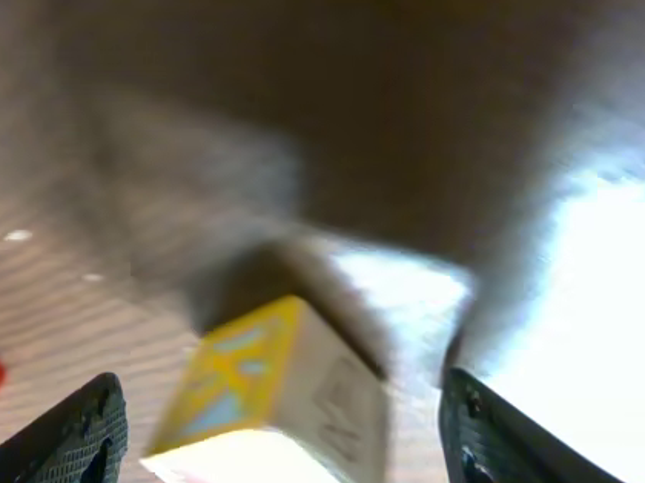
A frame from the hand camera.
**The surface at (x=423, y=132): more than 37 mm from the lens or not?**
Yes

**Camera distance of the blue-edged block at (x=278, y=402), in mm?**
76

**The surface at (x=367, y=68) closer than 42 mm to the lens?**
No

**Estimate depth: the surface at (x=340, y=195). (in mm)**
80

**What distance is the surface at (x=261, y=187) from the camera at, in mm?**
82

